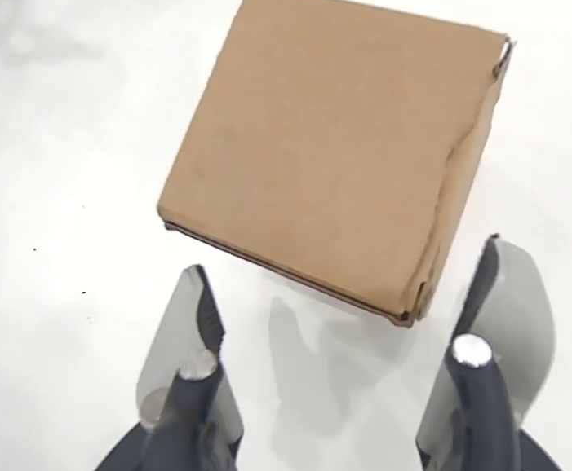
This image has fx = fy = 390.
- Work out whether the surface at 505,232 or the surface at 489,453 is the more distant one.
= surface at 505,232
- Determine whether the surface at 325,329 or the surface at 199,369 is closer to the camera.
= surface at 199,369
- Is the surface at 334,150 out past 21 centimeters from the camera?
= No
- Please report the distance between the lens and the surface at 172,330. (in centimeters) A rough figure will do. Leave out the unit.
= 11
- Is the gap between the camera and the surface at 303,124 smaller than 7.4 centimeters?
= No
